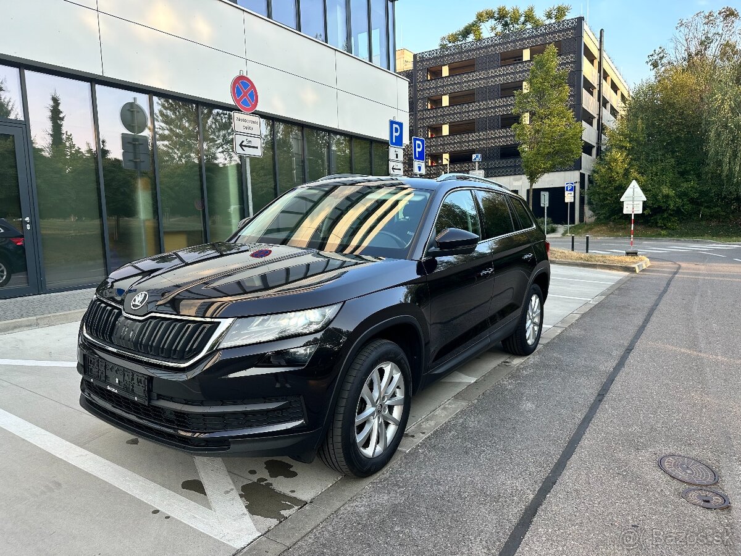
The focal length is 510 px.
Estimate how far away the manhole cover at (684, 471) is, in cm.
305.1
